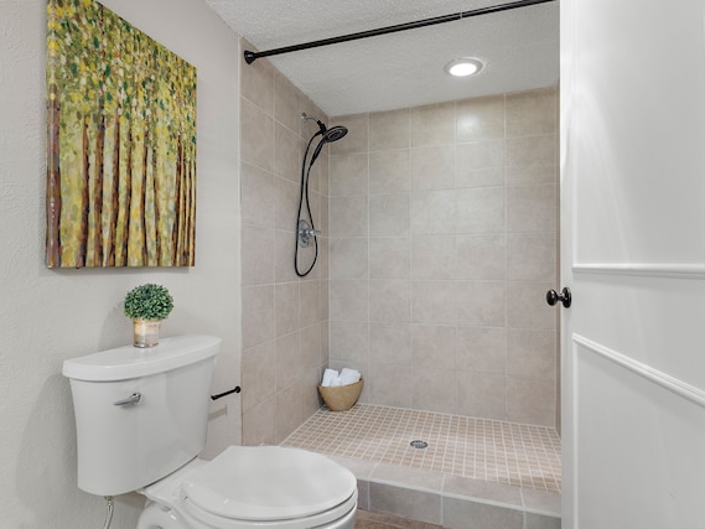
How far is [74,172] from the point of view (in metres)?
0.98

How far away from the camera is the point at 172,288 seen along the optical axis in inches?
51.6

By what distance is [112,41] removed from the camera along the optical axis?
1068 mm

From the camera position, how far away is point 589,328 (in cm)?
87

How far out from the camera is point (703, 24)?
483mm

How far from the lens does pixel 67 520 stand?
0.97 meters

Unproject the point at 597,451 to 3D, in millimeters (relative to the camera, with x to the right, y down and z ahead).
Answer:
(541, 413, 818)

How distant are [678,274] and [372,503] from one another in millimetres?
1464

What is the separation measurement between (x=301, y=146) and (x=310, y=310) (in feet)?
3.29

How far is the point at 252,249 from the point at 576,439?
1.42m

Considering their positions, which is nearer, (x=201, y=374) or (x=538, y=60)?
(x=201, y=374)

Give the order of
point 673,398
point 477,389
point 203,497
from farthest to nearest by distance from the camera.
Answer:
point 477,389 > point 203,497 > point 673,398

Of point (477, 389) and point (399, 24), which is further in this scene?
point (477, 389)

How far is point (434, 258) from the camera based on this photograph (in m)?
2.39

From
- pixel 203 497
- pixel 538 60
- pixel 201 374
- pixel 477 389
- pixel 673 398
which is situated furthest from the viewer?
pixel 477 389

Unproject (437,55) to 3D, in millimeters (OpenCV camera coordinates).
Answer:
(420, -1029, 1825)

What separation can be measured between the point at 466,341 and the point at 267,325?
4.08 ft

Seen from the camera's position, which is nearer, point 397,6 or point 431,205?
point 397,6

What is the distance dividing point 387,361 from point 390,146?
4.69 ft

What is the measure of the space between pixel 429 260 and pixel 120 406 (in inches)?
73.1

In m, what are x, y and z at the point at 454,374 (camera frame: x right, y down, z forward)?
(0.64, 0.70, 2.35)

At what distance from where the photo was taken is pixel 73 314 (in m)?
1.00

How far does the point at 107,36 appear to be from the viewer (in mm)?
1052
